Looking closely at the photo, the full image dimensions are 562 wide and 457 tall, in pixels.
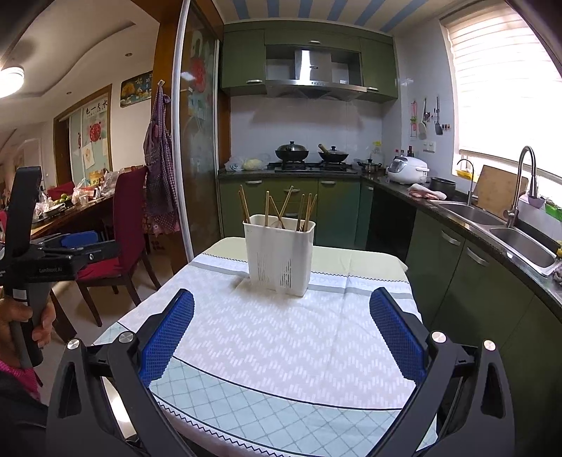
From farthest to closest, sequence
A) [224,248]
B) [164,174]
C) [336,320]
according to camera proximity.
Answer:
[164,174] → [224,248] → [336,320]

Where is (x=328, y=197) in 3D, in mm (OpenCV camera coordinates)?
(437, -314, 1889)

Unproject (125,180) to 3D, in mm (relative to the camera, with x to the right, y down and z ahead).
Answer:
(-825, -279, 925)

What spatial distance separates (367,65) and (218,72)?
1.44 meters

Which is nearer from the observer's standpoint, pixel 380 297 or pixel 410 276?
pixel 380 297

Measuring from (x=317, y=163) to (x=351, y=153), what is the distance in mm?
441

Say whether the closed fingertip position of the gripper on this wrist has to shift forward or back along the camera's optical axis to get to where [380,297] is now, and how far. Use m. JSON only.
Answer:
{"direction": "back", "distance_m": 0.029}

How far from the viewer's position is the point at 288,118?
2.12 meters

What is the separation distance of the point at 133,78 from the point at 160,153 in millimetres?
1972

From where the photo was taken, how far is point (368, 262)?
0.59 m

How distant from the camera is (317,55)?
1.57m

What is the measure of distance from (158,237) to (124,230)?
1.07 meters

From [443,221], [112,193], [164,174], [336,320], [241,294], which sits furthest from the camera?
[112,193]

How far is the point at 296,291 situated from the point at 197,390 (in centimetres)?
29.0

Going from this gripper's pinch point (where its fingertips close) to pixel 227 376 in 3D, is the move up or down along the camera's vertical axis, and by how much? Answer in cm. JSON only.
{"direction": "down", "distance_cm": 18.8}

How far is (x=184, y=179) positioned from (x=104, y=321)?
4.074 ft

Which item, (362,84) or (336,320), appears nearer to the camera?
(336,320)

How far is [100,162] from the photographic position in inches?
90.17

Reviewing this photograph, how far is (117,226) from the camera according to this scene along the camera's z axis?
3.017 ft

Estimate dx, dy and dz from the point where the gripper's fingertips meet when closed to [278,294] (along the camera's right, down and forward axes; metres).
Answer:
(-0.004, 0.103, 0.343)

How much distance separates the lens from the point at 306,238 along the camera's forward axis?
403 mm

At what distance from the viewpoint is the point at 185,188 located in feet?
4.03

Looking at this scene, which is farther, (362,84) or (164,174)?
(362,84)

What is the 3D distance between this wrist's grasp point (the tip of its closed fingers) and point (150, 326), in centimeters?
7.8

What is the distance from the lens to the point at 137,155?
88.42 inches

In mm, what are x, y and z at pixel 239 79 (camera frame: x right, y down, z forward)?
(-370, -1413, 1622)

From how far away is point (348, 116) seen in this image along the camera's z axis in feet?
6.88
